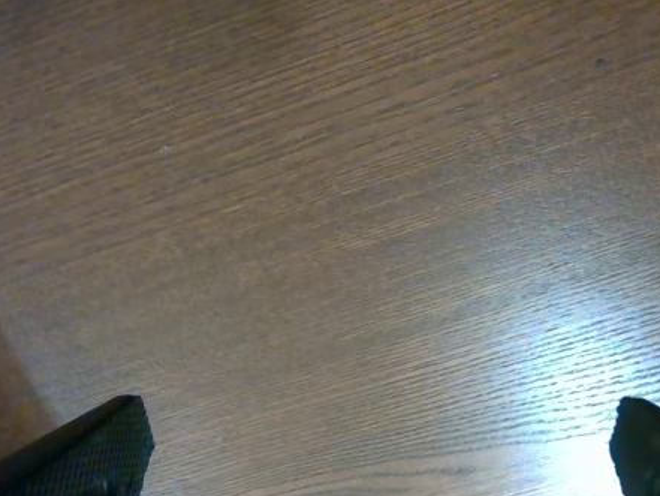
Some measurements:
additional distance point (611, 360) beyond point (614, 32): 40 mm
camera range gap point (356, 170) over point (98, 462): 122 mm
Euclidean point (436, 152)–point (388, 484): 171 mm
